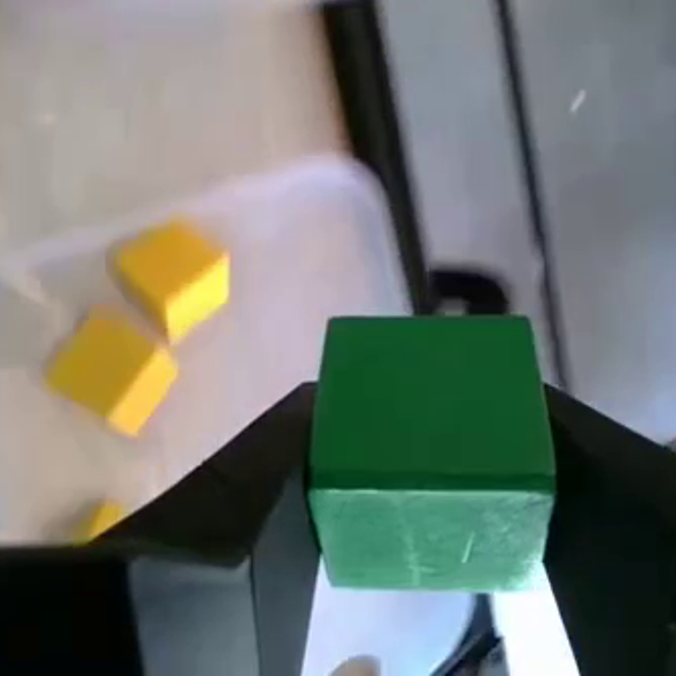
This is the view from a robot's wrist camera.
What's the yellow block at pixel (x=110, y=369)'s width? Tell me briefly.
4.1 cm wide.
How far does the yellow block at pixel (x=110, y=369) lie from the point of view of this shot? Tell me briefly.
Roughly 24.3 cm from the viewpoint.
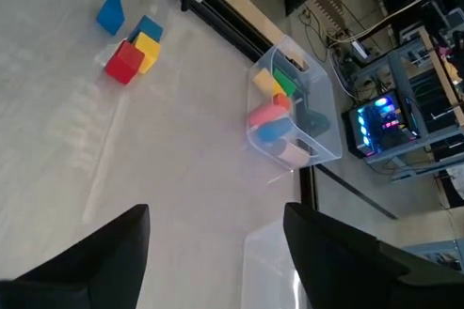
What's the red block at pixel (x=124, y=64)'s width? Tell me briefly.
3.1 cm wide.
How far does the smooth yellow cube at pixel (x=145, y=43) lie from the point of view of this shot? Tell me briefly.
Roughly 35.9 cm from the viewpoint.
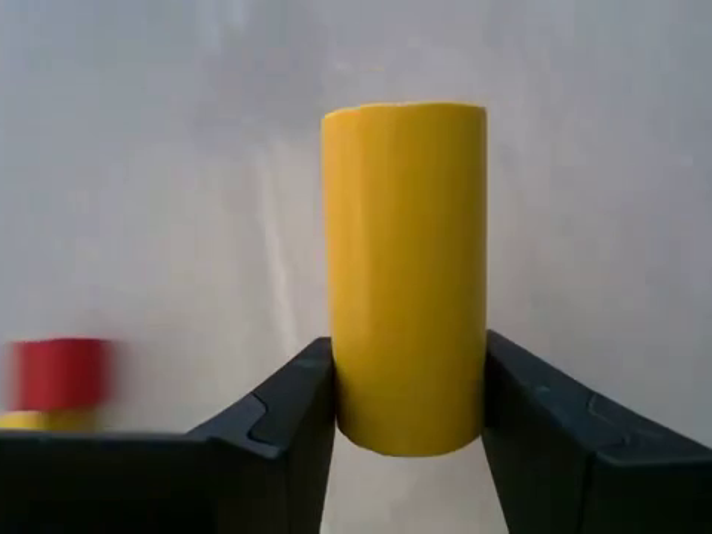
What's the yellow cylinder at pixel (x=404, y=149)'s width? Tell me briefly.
3.0 cm wide.
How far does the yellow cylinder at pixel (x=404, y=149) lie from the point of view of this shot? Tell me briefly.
Roughly 8.0 cm from the viewpoint.
